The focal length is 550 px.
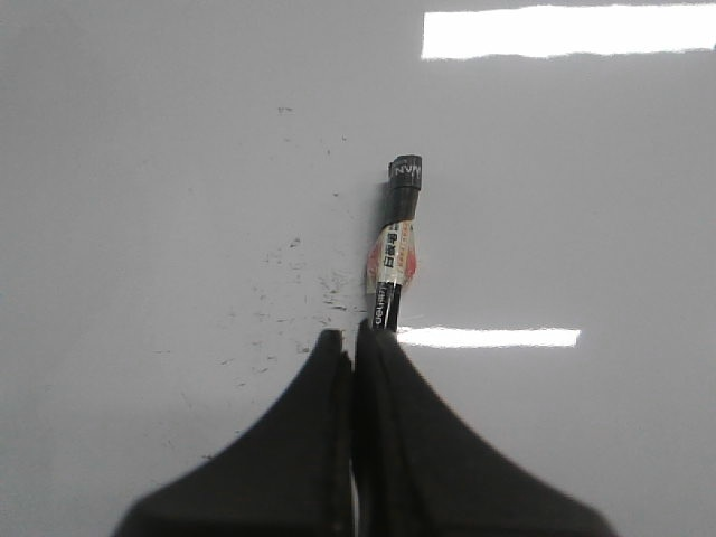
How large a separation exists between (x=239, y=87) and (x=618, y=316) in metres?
0.284

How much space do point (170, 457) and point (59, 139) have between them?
216 millimetres

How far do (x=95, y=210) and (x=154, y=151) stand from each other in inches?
2.09

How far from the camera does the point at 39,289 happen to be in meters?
0.343

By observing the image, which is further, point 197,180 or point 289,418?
point 197,180

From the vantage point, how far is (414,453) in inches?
2.71

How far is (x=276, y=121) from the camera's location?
367 millimetres

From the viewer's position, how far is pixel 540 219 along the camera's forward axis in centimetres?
35.2

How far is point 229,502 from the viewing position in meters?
0.055

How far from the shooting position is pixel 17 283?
1.126 feet

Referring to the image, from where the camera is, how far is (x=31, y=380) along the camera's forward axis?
1.085 feet

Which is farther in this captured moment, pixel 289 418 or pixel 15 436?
pixel 15 436

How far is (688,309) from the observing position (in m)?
0.339

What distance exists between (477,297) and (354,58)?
0.593ft

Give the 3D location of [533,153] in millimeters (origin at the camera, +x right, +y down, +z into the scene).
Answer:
(114, -59, 362)

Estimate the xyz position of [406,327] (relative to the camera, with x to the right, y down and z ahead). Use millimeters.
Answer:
(29, 52, 338)

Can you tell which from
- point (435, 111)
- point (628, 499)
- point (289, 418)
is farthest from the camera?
point (435, 111)

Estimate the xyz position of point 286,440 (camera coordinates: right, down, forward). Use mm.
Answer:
(-9, 26, 72)

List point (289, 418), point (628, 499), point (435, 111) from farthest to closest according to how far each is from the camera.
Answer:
1. point (435, 111)
2. point (628, 499)
3. point (289, 418)

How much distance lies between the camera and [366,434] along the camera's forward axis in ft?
0.324

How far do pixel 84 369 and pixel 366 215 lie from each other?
0.195 metres

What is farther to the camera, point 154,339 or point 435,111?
point 435,111

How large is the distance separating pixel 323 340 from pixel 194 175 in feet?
0.889
